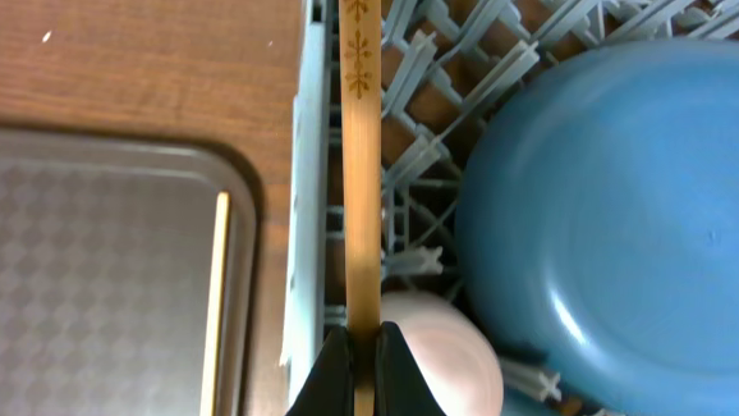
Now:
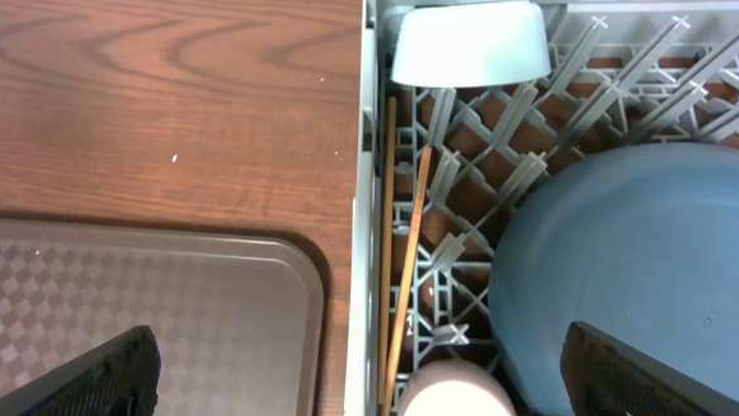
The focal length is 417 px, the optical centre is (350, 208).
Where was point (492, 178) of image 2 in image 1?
[458, 84]
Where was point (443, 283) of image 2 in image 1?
[399, 204]
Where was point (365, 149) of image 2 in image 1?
[315, 19]
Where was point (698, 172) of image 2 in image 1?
[717, 68]
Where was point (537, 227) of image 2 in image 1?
[525, 132]
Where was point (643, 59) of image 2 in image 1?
out of view
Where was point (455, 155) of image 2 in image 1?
[433, 40]
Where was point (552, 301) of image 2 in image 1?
[541, 219]
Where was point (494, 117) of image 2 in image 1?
[463, 10]
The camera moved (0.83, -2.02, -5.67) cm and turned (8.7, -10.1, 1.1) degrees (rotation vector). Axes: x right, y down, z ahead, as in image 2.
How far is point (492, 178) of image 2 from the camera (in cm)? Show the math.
Same point in image 1: (458, 84)
Lens distortion: small
Without the rotation = (458, 84) rotated by (-8.7, 10.1, -1.1) degrees = (534, 142)
Parallax in x = 534 - 492 = 42 px
Pixels from centre = 534 - 350 = 184 px
Depth = (focal length * move right - pixels from centre * move ahead) / parallax = (417 * 0.83 - 184 * (-5.67)) / 42 = (346.11 - (-1043.28)) / 42 = 1389.39 / 42 = 33.1 cm
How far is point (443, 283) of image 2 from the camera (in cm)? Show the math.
Same point in image 1: (399, 204)
Lens distortion: small
Without the rotation = (399, 204) rotated by (-8.7, 10.1, -1.1) degrees = (478, 267)
Parallax in x = 478 - 443 = 35 px
Pixels from centre = 478 - 350 = 128 px
Depth = (focal length * move right - pixels from centre * move ahead) / parallax = (417 * 0.83 - 128 * (-5.67)) / 35 = (346.11 - (-725.76)) / 35 = 1071.87 / 35 = 30.6 cm
